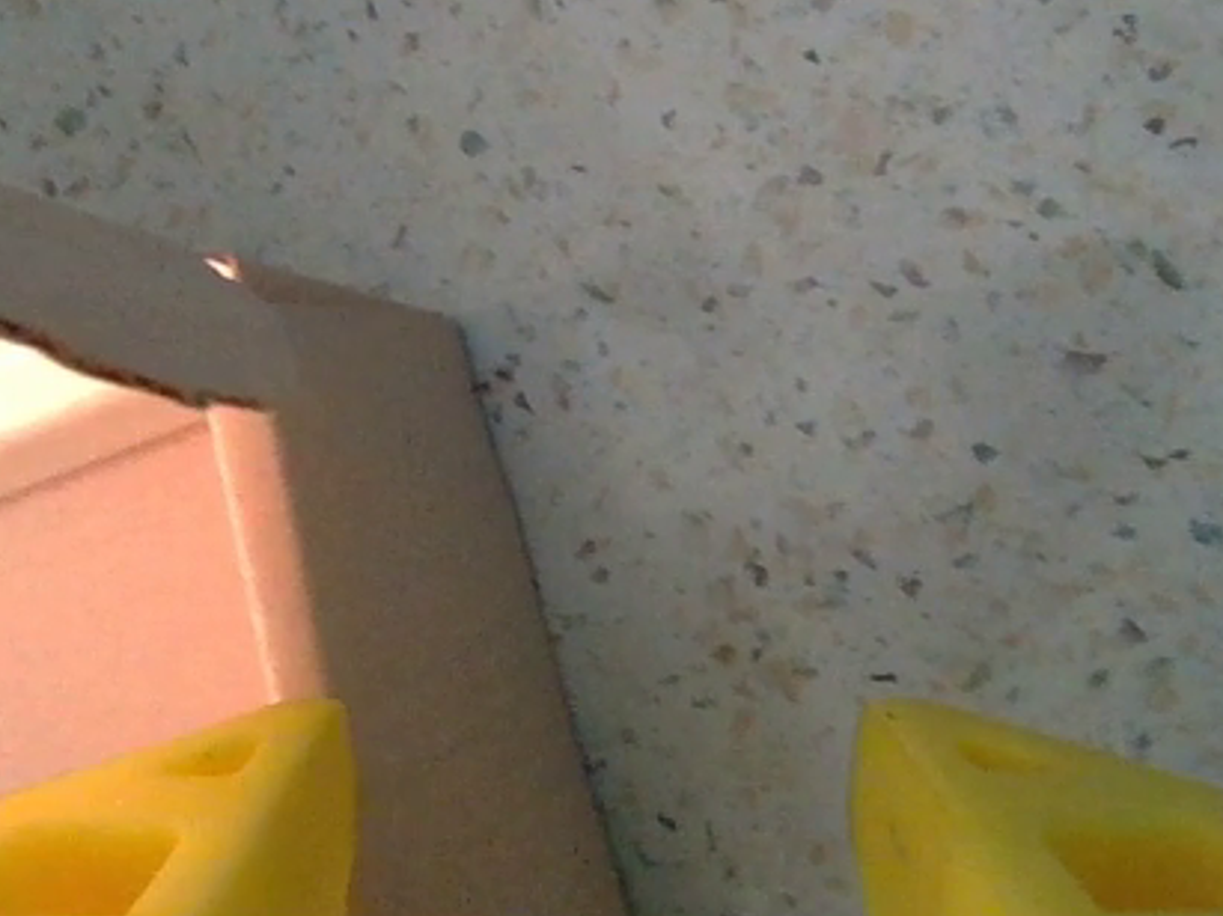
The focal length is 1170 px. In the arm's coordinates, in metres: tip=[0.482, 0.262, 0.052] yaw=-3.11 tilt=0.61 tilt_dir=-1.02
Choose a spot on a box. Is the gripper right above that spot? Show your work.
Box: at (13, 492)
Spot straight below the gripper: (708, 656)
Error right in the picture ≈ -0.096 m
Error up in the picture ≈ 0.016 m
Picture right, in the arm's axes = (cos(yaw), sin(yaw)) = (cos(-3.11), sin(-3.11)) = (-1.000, -0.032)
Picture up, in the arm's axes = (-sin(yaw), cos(yaw)) = (0.032, -1.000)
Move = error right × picture right + error up × picture up = -0.096 × (-1.000, -0.032) + 0.016 × (0.032, -1.000) = (0.097, -0.013) m
Target = tip + move = (0.482, 0.262) + (0.097, -0.013) = (0.579, 0.249) m
Length of the move = √(0.097² + (-0.013)²) = 0.098 m
Lined up (within 0.02 m)? 0.098 ≥ 0.02, so no
